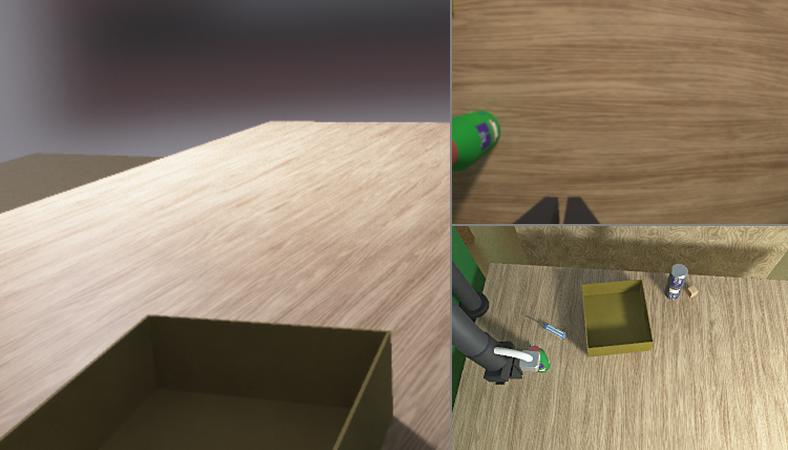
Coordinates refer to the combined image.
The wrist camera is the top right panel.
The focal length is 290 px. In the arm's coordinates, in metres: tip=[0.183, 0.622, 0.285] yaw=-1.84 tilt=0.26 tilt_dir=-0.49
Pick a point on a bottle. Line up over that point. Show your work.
Bottle: pixel (459, 141)
Going straight down, the gripper lands at: (568, 129)
Offset right in the image: about -0.086 m
Offset up in the image: about 0.005 m (measured parallel to the ground, though from here the point appears below the landing spot)
Image right, in the arm's axes = (cos(yaw), sin(yaw)) = (cos(-1.84), sin(-1.84)) = (-0.266, -0.964)
Image up, in the arm's axes = (-sin(yaw), cos(yaw)) = (0.964, -0.266)
Move = offset right * image right + offset up * image up = -0.086 * (-0.266, -0.964) + 0.005 * (0.964, -0.266) = (0.028, 0.082) m
New position = tip + move = (0.183, 0.622) + (0.028, 0.082) = (0.211, 0.704) m
Length of the move = sqrt(0.028^2 + 0.082^2) = 0.087 m
Lined up before moving (within 0.02 m)? 0.087 >= 0.02, so no
